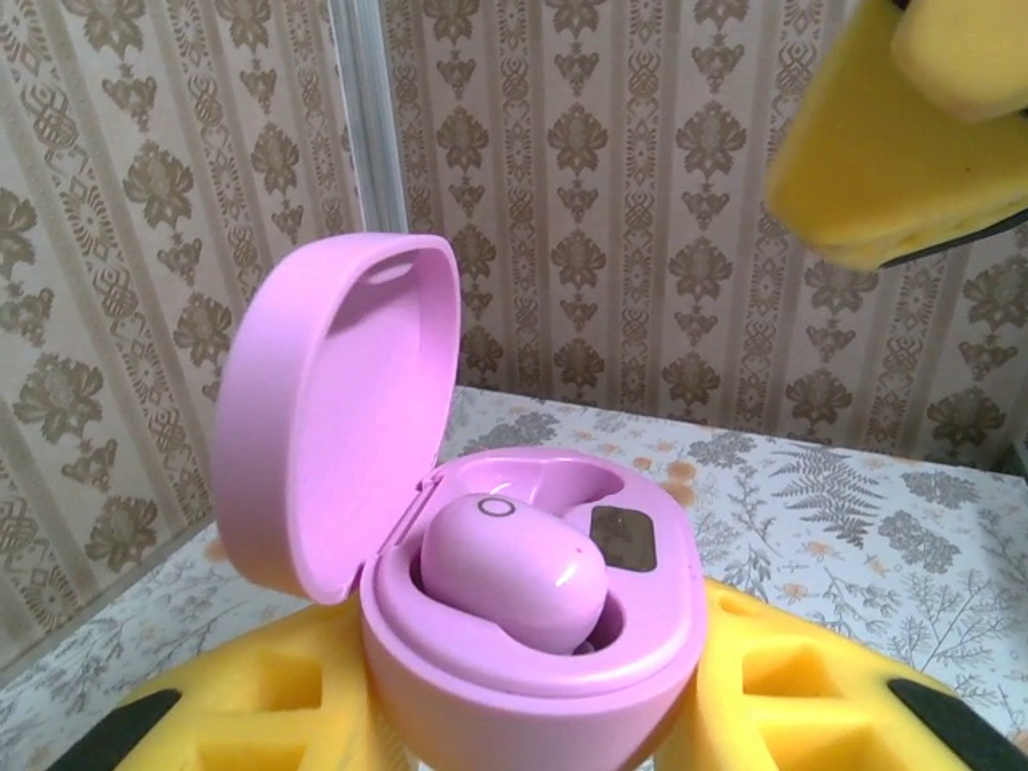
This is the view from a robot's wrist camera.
[request] Across the image, toward the pink plastic charging case at pixel (341,368), which way does the smooth pink earbud need to go? Left or right? Return JSON.
[reply] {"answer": "left"}
[request] Does the smooth pink earbud measure over 30 mm across? Return JSON.
[reply] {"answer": false}
[request] Up or down in the image: which way must the smooth pink earbud move to reach the pink plastic charging case at pixel (341,368)? Return JSON.
[reply] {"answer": "up"}
